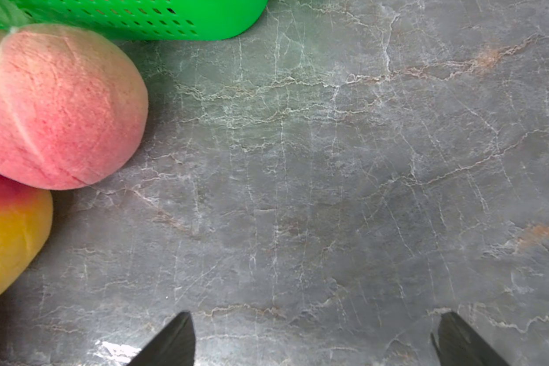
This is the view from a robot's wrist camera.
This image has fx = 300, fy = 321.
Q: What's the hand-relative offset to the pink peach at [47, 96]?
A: Estimate: 110 millimetres to the left, 56 millimetres up and 57 millimetres forward.
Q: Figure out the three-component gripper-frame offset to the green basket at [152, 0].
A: To get to the green basket at [152, 0]: 77 millimetres to the left, 89 millimetres up and 95 millimetres forward.
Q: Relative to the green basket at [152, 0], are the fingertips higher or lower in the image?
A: The fingertips are lower in the image.
